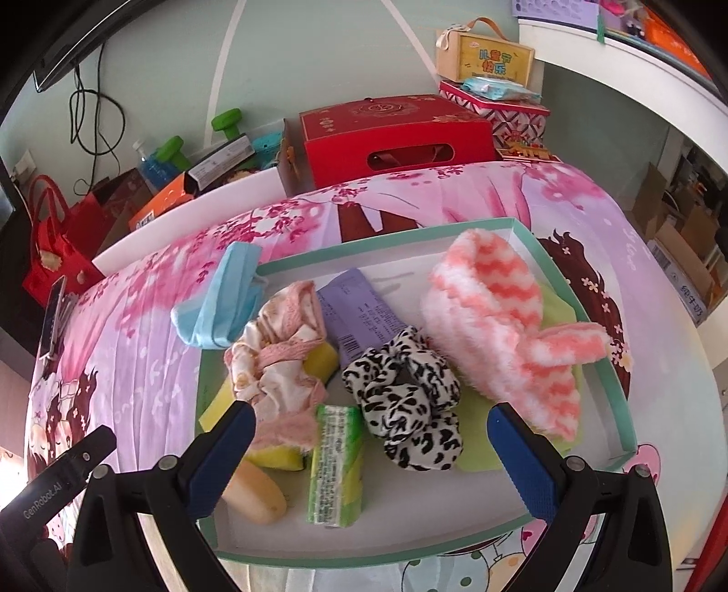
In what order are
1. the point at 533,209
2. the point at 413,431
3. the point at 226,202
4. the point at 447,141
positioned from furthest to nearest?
the point at 447,141, the point at 226,202, the point at 533,209, the point at 413,431

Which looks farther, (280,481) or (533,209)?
(533,209)

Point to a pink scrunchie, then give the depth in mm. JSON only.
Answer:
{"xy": [272, 359], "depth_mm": 149}

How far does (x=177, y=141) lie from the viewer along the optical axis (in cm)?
40.8

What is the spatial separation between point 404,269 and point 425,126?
309 millimetres

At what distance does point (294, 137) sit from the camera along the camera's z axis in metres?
0.533

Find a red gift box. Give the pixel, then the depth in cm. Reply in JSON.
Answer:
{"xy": [391, 136], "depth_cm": 37.7}

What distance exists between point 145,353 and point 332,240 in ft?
0.800

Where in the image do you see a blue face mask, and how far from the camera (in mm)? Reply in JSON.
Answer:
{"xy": [223, 300], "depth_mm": 174}

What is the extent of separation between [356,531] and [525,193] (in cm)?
39.2

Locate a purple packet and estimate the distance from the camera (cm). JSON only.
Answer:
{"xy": [364, 313], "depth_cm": 20.4}

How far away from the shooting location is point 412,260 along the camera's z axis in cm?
25.0

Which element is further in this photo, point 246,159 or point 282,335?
point 246,159

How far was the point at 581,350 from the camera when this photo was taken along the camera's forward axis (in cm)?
9.8

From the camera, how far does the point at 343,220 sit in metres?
0.297

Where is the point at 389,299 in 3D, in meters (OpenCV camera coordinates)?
(0.017, -0.018, 0.230)

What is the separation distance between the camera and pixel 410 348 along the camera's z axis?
0.139 metres

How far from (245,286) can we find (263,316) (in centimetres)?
4.9

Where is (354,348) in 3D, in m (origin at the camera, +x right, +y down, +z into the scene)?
(-0.010, 0.018, 0.186)

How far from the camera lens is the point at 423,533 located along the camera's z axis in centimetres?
13.4

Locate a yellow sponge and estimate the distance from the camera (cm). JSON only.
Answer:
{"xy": [272, 455], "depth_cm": 14.4}

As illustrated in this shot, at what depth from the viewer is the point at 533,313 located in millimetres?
153

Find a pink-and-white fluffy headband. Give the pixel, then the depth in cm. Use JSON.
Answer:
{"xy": [500, 318], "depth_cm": 11.0}
